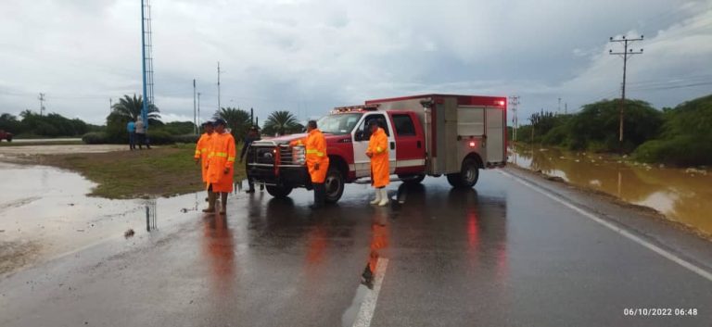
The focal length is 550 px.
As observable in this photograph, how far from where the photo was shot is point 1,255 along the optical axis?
6.85 metres

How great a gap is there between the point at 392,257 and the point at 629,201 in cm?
1120

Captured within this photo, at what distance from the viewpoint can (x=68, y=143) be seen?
128 feet

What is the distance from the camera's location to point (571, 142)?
58312 millimetres

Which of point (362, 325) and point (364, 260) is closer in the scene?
point (362, 325)

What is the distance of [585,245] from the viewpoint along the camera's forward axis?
24.5 feet

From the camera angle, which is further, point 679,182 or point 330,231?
point 679,182

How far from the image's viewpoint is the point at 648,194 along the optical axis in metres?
18.0

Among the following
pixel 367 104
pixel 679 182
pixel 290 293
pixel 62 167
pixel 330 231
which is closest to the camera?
pixel 290 293

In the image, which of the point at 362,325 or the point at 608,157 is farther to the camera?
the point at 608,157

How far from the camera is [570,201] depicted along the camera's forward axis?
12.1 meters

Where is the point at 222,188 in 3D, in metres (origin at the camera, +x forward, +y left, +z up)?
(10.11, 2.45, -0.46)

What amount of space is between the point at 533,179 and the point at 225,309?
49.7 feet

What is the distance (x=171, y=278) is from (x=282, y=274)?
45.6 inches

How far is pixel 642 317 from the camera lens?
4617 millimetres

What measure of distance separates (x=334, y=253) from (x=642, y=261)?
3715 millimetres

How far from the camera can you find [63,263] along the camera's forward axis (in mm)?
6504

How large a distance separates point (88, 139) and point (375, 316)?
1398 inches

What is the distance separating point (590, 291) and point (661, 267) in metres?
1.52

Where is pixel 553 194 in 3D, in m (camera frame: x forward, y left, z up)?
(13.62, -4.88, -0.76)

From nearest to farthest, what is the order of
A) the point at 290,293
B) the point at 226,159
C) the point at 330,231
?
the point at 290,293
the point at 330,231
the point at 226,159

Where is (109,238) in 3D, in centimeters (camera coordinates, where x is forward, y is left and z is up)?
(789, 353, -108)

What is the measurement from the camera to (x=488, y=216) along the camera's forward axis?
10.1 metres
